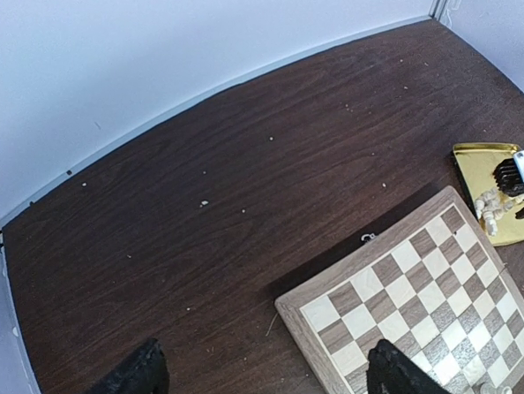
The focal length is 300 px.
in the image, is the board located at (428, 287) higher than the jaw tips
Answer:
yes
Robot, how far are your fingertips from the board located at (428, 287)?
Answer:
293 mm
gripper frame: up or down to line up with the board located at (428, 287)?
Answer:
down
